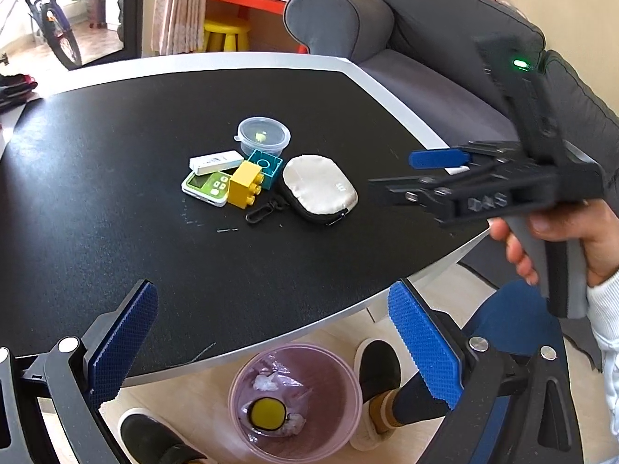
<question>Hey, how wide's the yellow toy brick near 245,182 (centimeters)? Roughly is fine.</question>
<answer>About 3 cm.</answer>
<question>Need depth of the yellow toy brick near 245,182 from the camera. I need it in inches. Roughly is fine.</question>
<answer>About 10 in.</answer>
